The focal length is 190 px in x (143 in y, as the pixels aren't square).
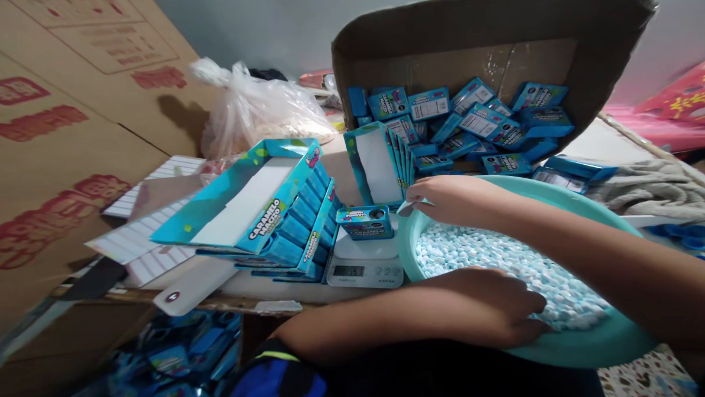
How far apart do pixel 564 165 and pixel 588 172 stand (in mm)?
44

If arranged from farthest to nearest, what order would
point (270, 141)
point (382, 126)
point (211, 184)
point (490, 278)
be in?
point (382, 126)
point (270, 141)
point (211, 184)
point (490, 278)

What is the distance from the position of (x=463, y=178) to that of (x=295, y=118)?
24.13 inches

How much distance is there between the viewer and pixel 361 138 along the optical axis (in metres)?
0.410

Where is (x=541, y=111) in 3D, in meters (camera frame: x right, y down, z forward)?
(0.432, -0.266, 0.368)

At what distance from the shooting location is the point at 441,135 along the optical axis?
0.444 meters

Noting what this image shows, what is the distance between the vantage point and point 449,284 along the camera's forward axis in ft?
0.588

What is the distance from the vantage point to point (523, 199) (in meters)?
0.161

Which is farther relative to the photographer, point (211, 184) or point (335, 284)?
point (335, 284)

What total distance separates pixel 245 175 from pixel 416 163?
1.153 feet

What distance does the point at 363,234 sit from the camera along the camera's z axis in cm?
32.6

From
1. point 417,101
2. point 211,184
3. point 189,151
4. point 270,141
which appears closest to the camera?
point 211,184

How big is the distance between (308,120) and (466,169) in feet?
1.788

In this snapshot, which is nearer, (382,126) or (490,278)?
(490,278)

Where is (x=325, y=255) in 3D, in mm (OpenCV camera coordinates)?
(-46, 136, 349)

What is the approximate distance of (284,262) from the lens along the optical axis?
242 millimetres

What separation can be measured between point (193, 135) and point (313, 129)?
0.376 meters

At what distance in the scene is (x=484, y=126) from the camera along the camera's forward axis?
43.5 cm

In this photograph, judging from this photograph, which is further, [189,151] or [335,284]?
[189,151]

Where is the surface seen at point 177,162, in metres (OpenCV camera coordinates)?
(-0.492, -0.137, 0.634)

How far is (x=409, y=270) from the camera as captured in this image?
0.759ft

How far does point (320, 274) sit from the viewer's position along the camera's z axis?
32.8cm

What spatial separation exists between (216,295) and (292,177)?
1.151ft
